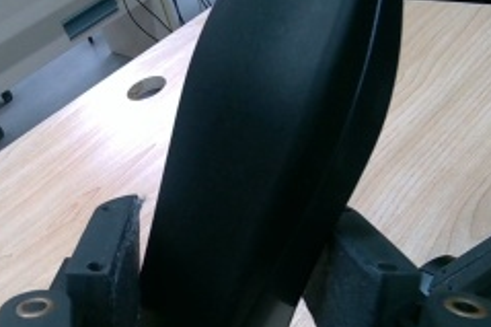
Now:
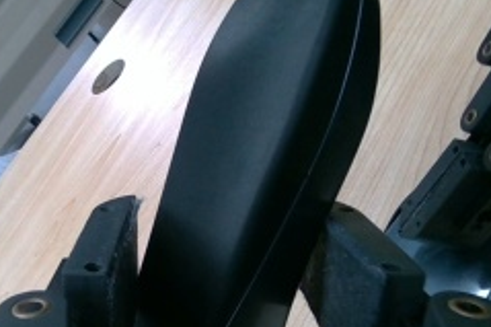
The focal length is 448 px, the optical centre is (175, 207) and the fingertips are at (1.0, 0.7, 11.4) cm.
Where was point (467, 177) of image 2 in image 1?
out of view
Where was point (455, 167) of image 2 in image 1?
out of view
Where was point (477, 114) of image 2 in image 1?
out of view
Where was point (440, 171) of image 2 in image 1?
[477, 255]
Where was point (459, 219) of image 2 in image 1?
[479, 290]
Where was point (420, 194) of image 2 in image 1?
[454, 267]
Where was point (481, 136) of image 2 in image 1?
out of view
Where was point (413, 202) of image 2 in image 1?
[447, 272]
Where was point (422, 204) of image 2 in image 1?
[455, 275]
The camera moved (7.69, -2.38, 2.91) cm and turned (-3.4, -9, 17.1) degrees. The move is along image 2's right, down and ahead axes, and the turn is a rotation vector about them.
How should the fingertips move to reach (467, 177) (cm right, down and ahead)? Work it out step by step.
Same point in image 1: out of view, so can't triangulate
Depth by eye ≈ 13.9 cm
Right of the camera = (x − centre x) × depth ÷ focal length = (467 − 175) × 13.9 ÷ 448 = 9.1 cm
Down from the camera = (y − centre y) × depth ÷ focal length = (177 − 207) × 13.9 ÷ 448 = -0.9 cm
From the fingertips = (right, down, depth) − fingertips = (9.1, -0.9, 13.9) − (1.0, 0.7, 11.4) = (8.1, -1.6, 2.5) cm
If I closed now, would that point be between the fingertips? no
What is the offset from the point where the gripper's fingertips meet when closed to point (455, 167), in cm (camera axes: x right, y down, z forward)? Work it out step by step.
Same point in image 1: out of view, so can't triangulate
Depth by eye ≈ 14.5 cm
Right of the camera = (x − centre x) × depth ÷ focal length = (455 − 175) × 14.5 ÷ 448 = 9.1 cm
Down from the camera = (y − centre y) × depth ÷ focal length = (167 − 207) × 14.5 ÷ 448 = -1.3 cm
From the fingertips = (right, down, depth) − fingertips = (9.1, -1.3, 14.5) − (1.0, 0.7, 11.4) = (8.1, -2.0, 3.1) cm
If I closed now, would that point be between the fingertips? no
